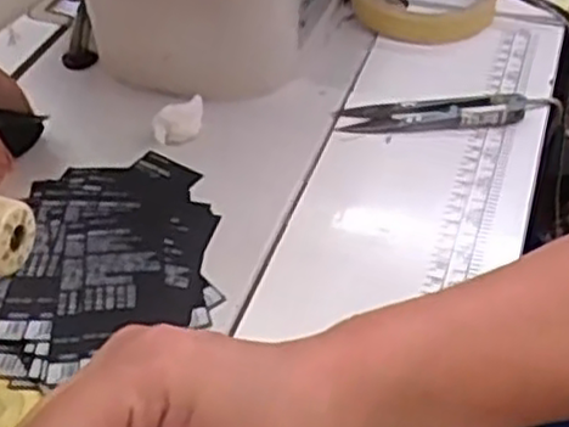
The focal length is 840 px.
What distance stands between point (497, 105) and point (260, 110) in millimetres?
128

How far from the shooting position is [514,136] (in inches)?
17.69

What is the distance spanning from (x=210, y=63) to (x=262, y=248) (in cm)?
12.5

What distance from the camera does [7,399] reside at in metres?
0.333

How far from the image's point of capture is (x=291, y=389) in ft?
0.866

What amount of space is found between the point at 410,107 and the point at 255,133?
3.32 inches

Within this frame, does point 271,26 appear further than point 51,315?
Yes

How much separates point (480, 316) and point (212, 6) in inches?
8.88

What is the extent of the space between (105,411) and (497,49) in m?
0.355

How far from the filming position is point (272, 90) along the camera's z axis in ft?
1.555

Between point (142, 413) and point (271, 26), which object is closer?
point (142, 413)

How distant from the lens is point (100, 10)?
0.448m

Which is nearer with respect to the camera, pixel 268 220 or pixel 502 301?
pixel 502 301

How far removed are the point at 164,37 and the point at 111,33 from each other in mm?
31

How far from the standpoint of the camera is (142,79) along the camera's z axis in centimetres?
47.6

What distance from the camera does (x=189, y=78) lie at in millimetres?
464

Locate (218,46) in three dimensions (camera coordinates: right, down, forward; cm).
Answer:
(-3.4, -8.7, 45.4)

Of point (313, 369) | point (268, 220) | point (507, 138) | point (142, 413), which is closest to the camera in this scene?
point (142, 413)

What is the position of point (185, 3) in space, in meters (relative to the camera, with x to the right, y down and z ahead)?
(-0.048, -0.104, 0.430)

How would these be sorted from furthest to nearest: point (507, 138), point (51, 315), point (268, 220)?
point (507, 138)
point (268, 220)
point (51, 315)

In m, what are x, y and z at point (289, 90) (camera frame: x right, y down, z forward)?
(0.004, -0.067, 0.470)

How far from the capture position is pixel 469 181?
414mm

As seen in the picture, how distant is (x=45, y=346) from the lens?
346 millimetres
